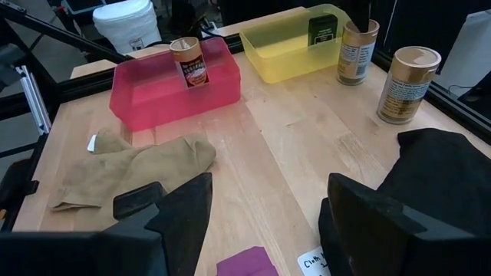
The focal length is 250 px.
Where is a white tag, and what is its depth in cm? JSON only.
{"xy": [312, 263], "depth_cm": 29.0}
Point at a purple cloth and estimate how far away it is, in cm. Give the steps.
Position in the image: (249, 264)
Edge pixels: (222, 261), (270, 261)
Size in pixels = 270 − 222 = 48 px
True size ≈ 5.6 cm
Depth = focal length × true size / size in pixels = 250 × 5.6 / 48 = 29.2 cm
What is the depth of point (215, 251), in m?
0.316
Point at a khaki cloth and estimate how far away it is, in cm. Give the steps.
Position in the image: (123, 167)
Edge pixels: (51, 208), (172, 140)
Size in pixels = √((172 − 51)² + (208 − 140)²) = 139 px
True size ≈ 21.1 cm
Depth = focal length × true size / size in pixels = 250 × 21.1 / 139 = 37.9 cm
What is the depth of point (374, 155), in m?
0.384
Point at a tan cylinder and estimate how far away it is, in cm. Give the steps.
Position in the image: (416, 60)
Edge pixels: (387, 122), (422, 47)
Size in pixels = √((422 − 387)² + (122 − 47)²) = 83 px
True size ≈ 12.3 cm
Depth = focal length × true size / size in pixels = 250 × 12.3 / 83 = 37.0 cm
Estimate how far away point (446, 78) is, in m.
1.792
